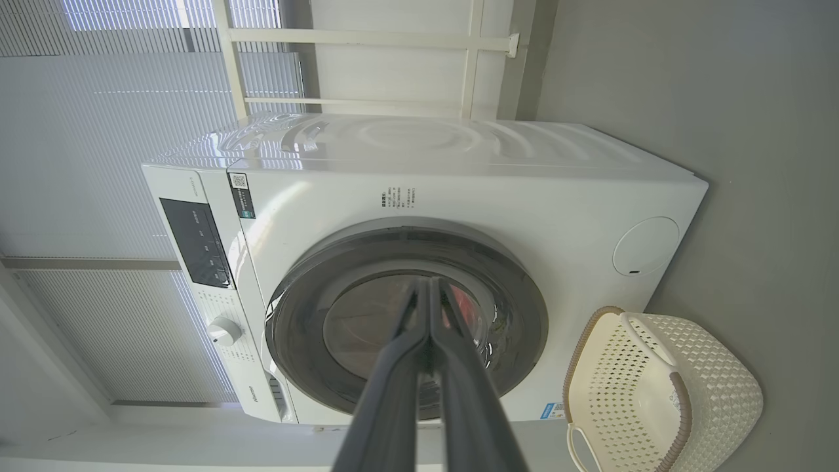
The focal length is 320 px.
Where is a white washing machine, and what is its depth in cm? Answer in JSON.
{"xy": [322, 207], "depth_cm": 41.2}
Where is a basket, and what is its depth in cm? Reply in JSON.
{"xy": [653, 382], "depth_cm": 54.0}
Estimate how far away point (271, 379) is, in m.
0.605
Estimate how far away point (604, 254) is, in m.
0.465
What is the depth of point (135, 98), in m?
1.001
